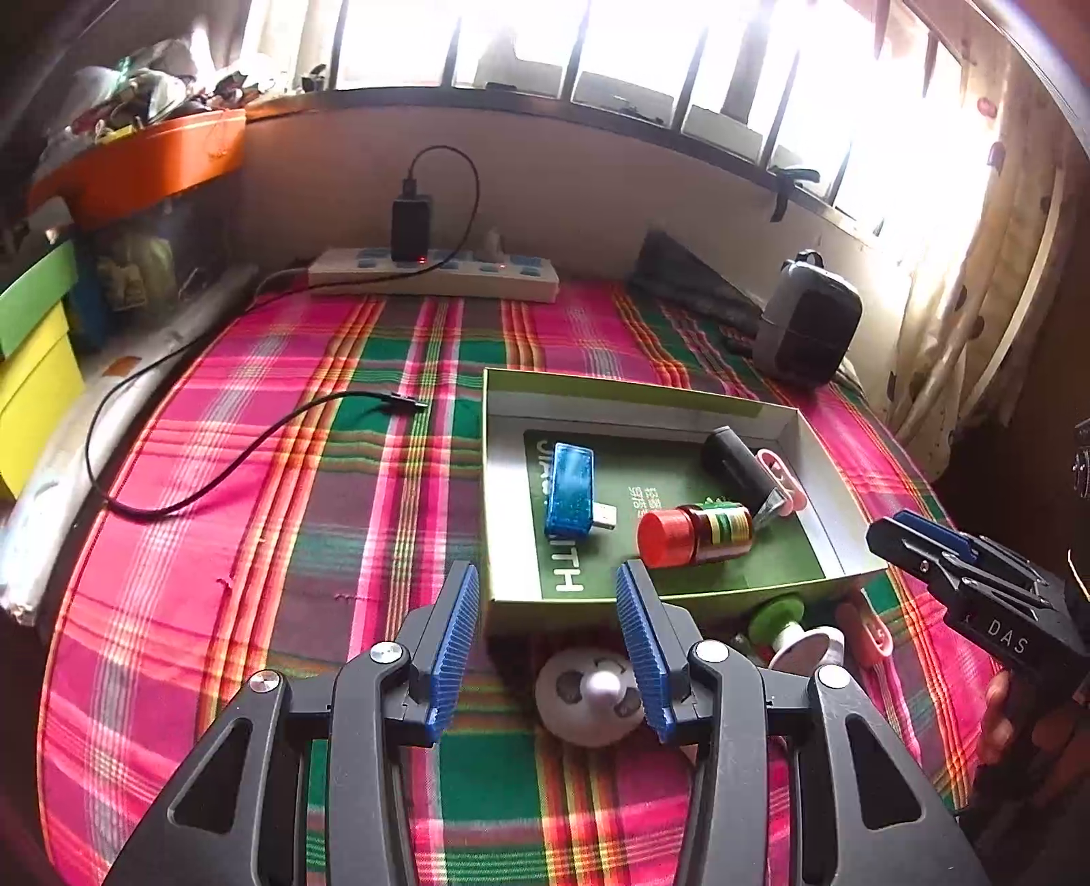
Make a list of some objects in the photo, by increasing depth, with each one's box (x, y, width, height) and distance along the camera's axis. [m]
1. white round plastic object: [535, 647, 108, 101], 0.137 m
2. white round plastic object: [769, 623, 76, 54], 0.150 m
3. pink plastic clip: [836, 589, 57, 78], 0.176 m
4. red-capped bottle: [637, 502, 116, 66], 0.190 m
5. blue USB device: [545, 442, 72, 98], 0.204 m
6. pink plastic clip: [757, 449, 52, 68], 0.260 m
7. green cardboard box: [482, 369, 404, 264], 0.275 m
8. black power adapter: [390, 170, 42, 92], 0.339 m
9. white power strip: [308, 248, 251, 55], 0.389 m

